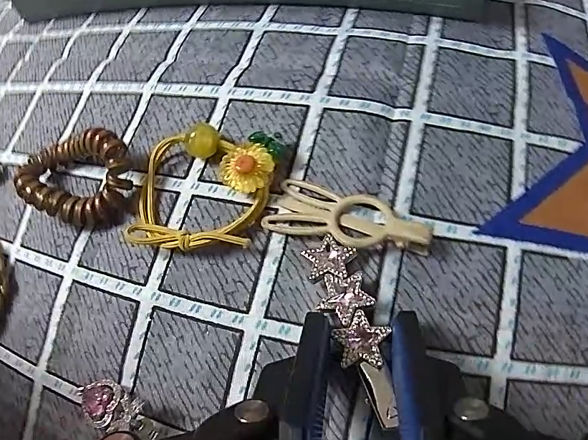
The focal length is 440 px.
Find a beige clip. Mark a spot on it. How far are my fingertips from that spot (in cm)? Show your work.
Where the fingertips would meet: at (360, 339), depth ≈ 12.9 cm
Beige clip: at (311, 211), depth ≈ 14.4 cm
Forward = object depth - fingertip depth = 14.4 - 12.9 = 1.5 cm
Right of the fingertips ≈ -1.6 cm
Down from the fingertips ≈ -3.9 cm
Distance = √(forward² + right² + down²) = √(1.5² + (-1.6)² + (-3.9)²) = 4.5 cm
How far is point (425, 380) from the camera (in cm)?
8.6
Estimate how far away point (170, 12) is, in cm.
19.7
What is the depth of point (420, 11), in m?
0.182
